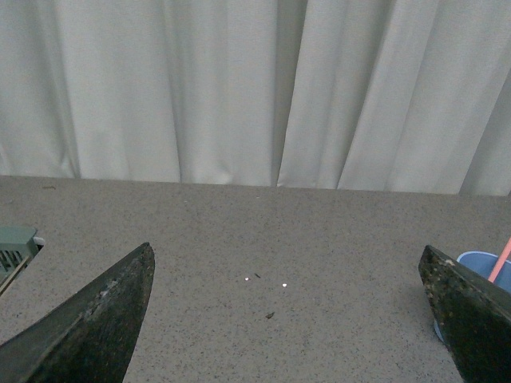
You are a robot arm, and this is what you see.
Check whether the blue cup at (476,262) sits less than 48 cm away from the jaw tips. yes
